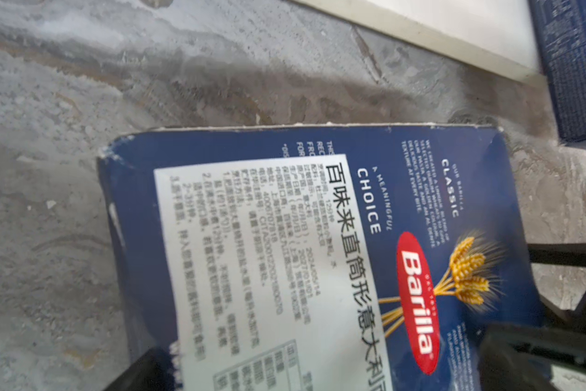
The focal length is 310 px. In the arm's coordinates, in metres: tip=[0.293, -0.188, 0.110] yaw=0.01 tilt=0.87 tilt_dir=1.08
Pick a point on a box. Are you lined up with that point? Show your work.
Box: at (324, 279)
Where the gripper would land, going straight down: (327, 354)
Gap right in the picture ≈ -0.001 m
Gap up in the picture ≈ 0.021 m
Picture right, in the arm's axes = (cos(yaw), sin(yaw)) = (cos(0.01), sin(0.01)) = (1.000, 0.010)
Picture up, in the arm's axes = (-sin(yaw), cos(yaw)) = (-0.010, 1.000)
Move = gap right × picture right + gap up × picture up = -0.001 × (1.000, 0.010) + 0.021 × (-0.010, 1.000) = (-0.001, 0.021) m
Goal = tip + move = (0.293, -0.188) + (-0.001, 0.021) = (0.292, -0.167) m
Length of the move = √((-0.001)² + 0.021²) = 0.021 m
Lined up (within 0.02 m)? 0.021 ≥ 0.02, so no
